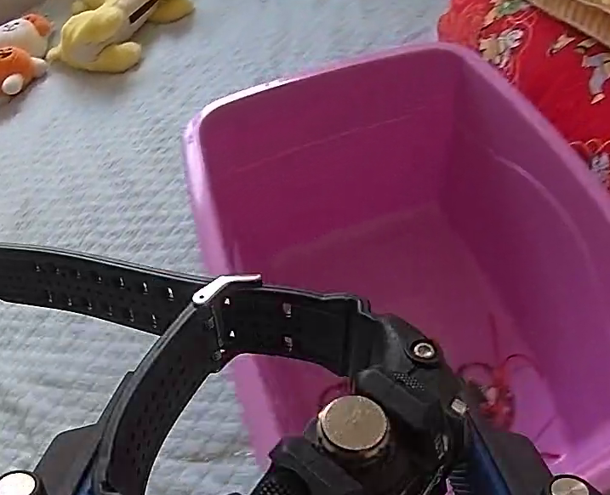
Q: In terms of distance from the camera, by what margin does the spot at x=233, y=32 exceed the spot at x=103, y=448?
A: 70.4 centimetres
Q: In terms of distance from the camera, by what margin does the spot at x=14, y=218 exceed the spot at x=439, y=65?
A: 20.4 centimetres
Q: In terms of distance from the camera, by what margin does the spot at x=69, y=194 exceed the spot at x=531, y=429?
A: 23.4 centimetres
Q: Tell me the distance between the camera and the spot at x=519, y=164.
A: 37.7 centimetres
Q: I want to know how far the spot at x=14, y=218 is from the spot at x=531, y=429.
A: 64.8 centimetres
